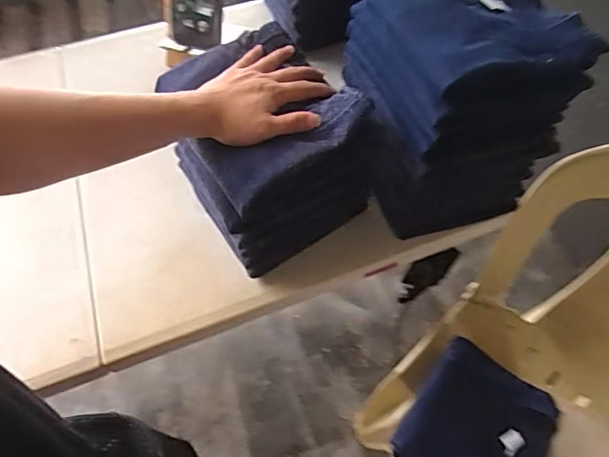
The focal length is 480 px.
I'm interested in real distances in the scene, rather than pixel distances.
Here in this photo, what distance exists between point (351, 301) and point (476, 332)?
521 mm

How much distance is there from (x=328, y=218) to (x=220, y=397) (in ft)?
3.02

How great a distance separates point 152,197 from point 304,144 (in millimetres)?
320

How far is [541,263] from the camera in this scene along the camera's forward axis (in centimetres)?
159.5

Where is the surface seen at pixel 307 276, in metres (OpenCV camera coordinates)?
(0.004, 0.063, 0.682)

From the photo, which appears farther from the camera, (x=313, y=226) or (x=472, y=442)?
(x=472, y=442)

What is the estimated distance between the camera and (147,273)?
0.69 meters

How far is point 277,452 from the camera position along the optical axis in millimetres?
1329

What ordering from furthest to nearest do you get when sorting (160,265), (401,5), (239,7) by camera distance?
(239,7) > (160,265) > (401,5)

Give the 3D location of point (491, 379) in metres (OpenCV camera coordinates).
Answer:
(0.304, 0.240, 0.830)

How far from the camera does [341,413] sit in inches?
53.48

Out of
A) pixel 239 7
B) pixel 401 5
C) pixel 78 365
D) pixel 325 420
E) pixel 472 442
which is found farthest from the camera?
pixel 325 420

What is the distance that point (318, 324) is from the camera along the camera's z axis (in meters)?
1.49

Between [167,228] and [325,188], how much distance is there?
0.922 ft

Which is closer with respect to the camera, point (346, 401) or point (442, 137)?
point (442, 137)

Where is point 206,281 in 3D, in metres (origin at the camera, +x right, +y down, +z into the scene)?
(-0.135, 0.070, 0.681)

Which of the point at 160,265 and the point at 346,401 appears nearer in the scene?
the point at 160,265

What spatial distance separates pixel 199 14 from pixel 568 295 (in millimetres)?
827

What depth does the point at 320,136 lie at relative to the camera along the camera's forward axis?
0.52m

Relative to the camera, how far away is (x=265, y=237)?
58.1 centimetres

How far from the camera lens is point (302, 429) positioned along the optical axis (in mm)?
1353

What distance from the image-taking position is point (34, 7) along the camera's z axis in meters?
2.37

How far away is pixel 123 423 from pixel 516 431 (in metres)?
0.59
